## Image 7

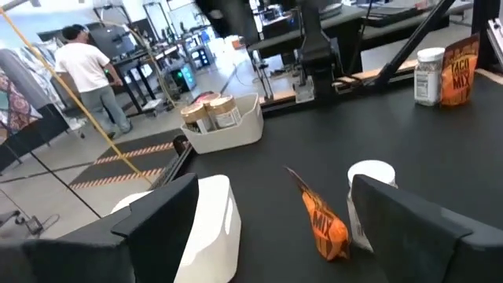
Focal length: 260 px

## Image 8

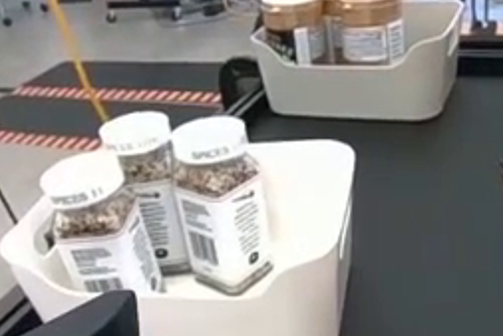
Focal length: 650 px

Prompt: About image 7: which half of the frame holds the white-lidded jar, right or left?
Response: right

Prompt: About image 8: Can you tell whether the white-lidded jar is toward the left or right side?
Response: left

